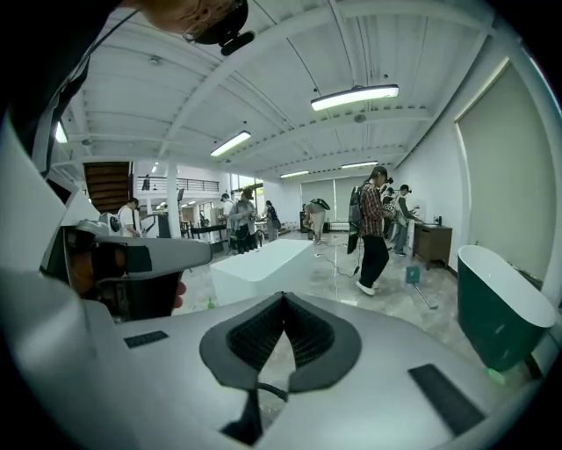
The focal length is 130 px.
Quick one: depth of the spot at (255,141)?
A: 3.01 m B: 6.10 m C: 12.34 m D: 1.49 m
A
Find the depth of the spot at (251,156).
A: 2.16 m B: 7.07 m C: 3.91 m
C
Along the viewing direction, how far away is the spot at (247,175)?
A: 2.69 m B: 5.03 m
B
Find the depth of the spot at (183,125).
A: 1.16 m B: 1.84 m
B
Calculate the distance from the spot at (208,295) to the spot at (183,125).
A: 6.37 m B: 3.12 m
B
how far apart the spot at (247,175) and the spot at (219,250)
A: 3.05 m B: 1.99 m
A
